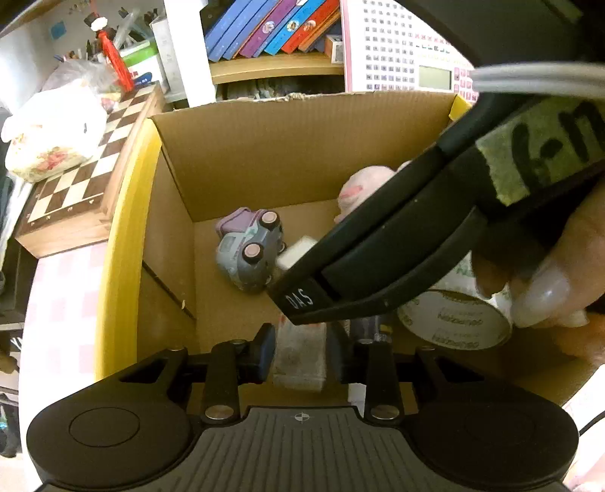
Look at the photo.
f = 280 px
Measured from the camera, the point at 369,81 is 35.3 cm away.
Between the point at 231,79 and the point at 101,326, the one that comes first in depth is the point at 101,326.
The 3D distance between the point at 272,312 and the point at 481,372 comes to 16.1 cm.
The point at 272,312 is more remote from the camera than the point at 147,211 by 7.3 cm.
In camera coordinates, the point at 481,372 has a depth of 7.1 cm.
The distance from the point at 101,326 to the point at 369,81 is 43.4 cm.
